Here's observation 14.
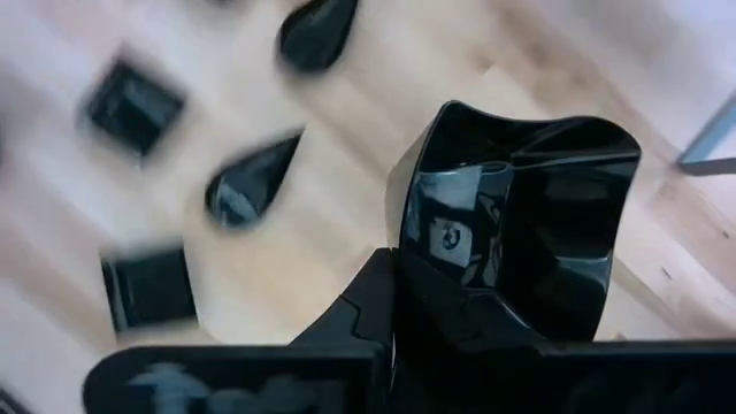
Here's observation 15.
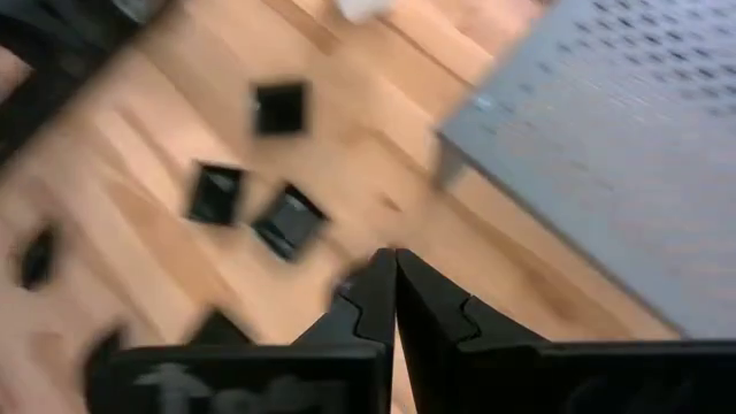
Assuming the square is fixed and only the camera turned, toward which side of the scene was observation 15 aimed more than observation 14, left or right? Left.
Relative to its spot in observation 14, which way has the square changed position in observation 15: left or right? Right.
